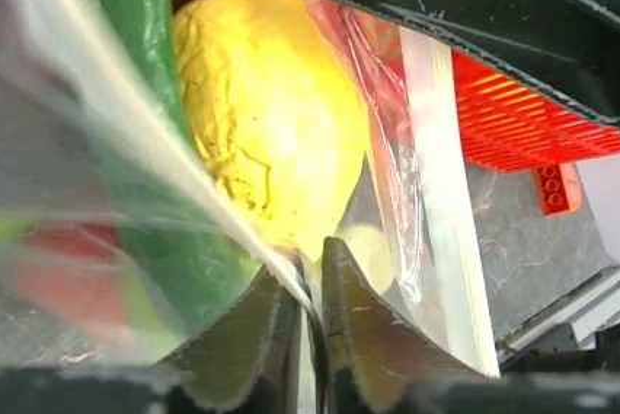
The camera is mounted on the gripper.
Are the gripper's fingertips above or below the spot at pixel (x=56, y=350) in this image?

above

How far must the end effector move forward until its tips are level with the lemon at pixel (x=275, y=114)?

roughly 3.3 cm

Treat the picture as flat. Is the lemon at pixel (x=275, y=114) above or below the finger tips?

above

